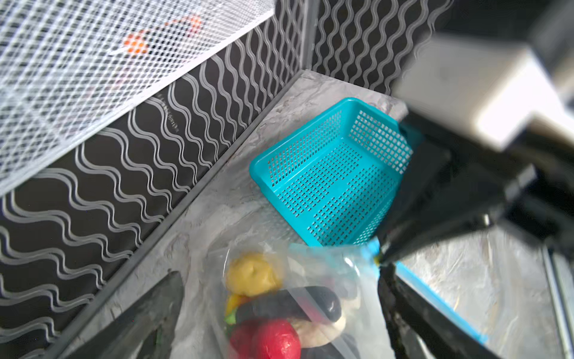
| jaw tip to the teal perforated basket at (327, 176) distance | 0.432 meters |
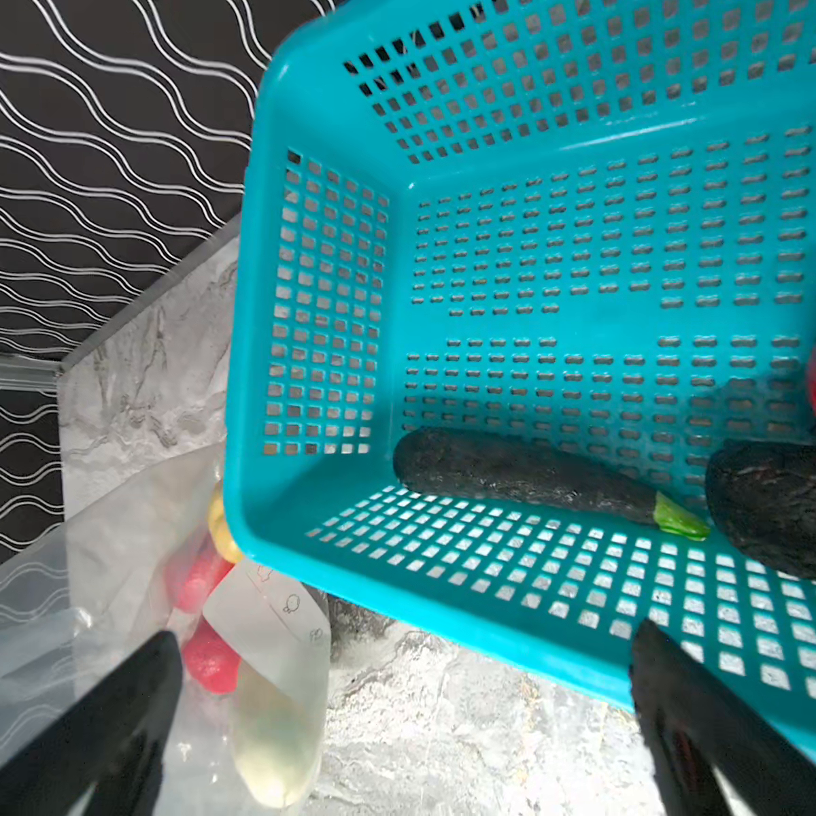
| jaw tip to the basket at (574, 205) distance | 0.244 meters |
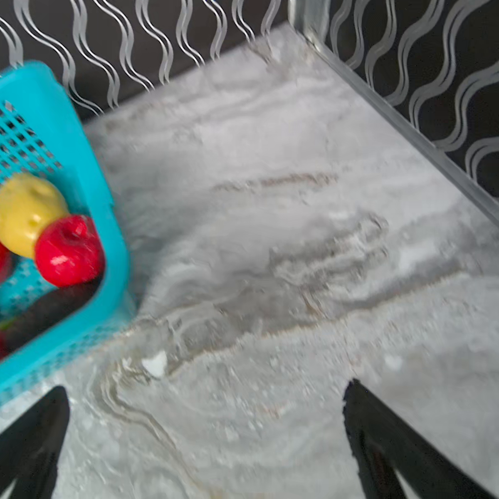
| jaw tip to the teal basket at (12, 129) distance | 0.319 meters |
